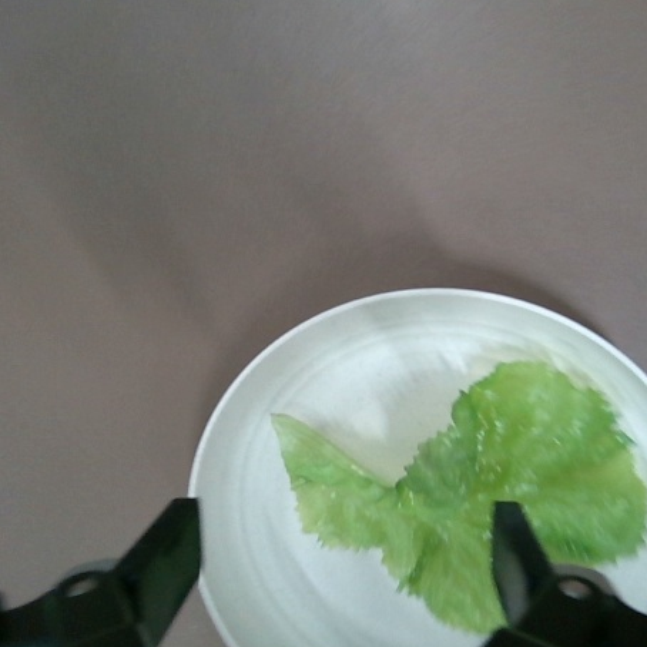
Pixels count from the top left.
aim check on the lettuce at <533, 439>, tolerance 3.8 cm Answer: Nope.
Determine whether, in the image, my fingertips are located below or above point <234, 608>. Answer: Above.
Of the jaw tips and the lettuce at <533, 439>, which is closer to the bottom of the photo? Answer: The jaw tips.
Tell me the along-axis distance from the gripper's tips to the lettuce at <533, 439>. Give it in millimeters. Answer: Approximately 69 mm.
